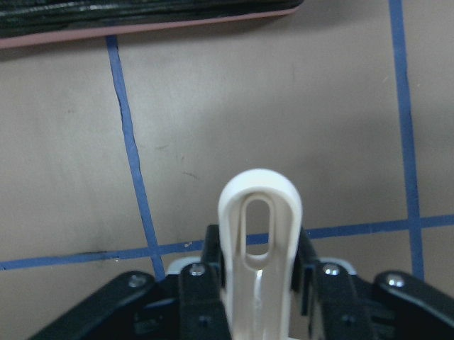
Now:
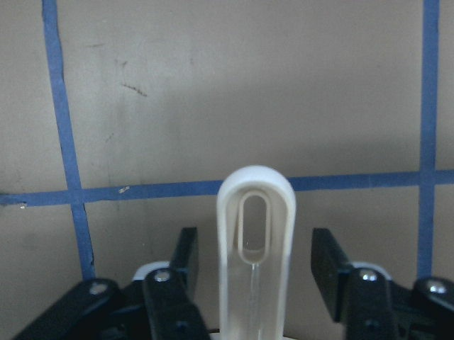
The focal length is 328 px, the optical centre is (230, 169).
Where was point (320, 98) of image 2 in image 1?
[326, 171]
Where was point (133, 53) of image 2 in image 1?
[187, 150]
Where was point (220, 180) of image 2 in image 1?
[258, 234]
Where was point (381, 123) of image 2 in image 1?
[374, 186]
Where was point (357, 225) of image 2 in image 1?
[363, 261]
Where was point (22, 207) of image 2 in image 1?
[116, 261]
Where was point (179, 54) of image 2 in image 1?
[220, 148]
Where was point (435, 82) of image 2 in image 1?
[413, 153]
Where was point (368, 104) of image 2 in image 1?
[363, 173]
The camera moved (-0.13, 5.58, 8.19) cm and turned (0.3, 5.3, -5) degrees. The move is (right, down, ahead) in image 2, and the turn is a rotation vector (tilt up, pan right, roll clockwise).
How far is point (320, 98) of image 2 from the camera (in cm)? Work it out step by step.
Same point in image 1: (326, 171)
Lens distortion: small
Without the rotation = (326, 171) rotated by (-0.3, -5.3, 5) degrees = (293, 180)
Shift in y = 180 - 98 = 82 px
Pixels from centre = 180 - 169 = 11 px
Depth = (focal length * move down - pixels from centre * move ahead) / shift = (328 * 5.58 - 11 * 8.19) / 82 = (1830.24 - 90.09) / 82 = 1740.15 / 82 = 21.2 cm
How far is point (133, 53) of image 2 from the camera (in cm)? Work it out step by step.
Same point in image 1: (187, 150)
Lens distortion: small
Without the rotation = (187, 150) rotated by (-0.3, -5.3, 5) degrees = (158, 146)
Shift in y = 146 - 53 = 93 px
Pixels from centre = 146 - 169 = -23 px
Depth = (focal length * move down - pixels from centre * move ahead) / shift = (328 * 5.58 - (-23) * 8.19) / 93 = (1830.24 - (-188.37)) / 93 = 2018.61 / 93 = 21.7 cm
